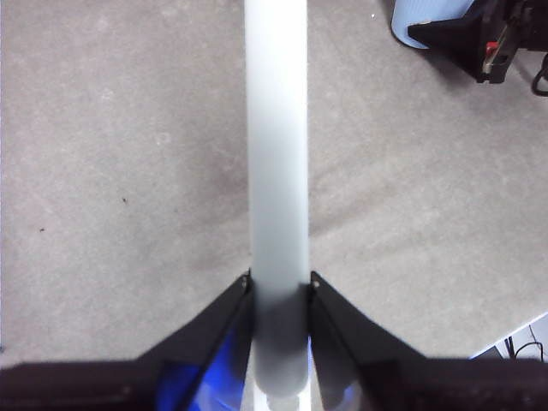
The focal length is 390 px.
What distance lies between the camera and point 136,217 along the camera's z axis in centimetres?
34.5

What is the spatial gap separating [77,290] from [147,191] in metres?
0.10

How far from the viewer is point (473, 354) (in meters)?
0.31

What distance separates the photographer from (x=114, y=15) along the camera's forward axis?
41.1 cm

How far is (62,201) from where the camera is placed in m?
0.35

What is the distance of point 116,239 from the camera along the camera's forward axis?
339 millimetres

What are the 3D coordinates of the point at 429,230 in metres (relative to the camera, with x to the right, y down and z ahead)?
(0.131, 0.022, 0.342)

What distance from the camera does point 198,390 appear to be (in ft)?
0.24

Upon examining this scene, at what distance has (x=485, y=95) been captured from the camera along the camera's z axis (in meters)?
0.38

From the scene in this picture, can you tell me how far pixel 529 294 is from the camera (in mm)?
327

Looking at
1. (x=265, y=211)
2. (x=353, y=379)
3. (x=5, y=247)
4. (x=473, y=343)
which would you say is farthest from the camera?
(x=5, y=247)

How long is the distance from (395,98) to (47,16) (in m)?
0.37

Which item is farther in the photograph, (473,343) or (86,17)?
(86,17)

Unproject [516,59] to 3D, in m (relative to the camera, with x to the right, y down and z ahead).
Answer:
(0.240, -0.149, 0.397)

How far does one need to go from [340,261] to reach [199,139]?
17.4 centimetres

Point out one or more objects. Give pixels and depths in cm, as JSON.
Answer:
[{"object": "cup brush", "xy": [276, 155], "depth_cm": 10.9}]

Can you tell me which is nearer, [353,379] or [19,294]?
[353,379]

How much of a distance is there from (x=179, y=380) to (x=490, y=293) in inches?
12.97
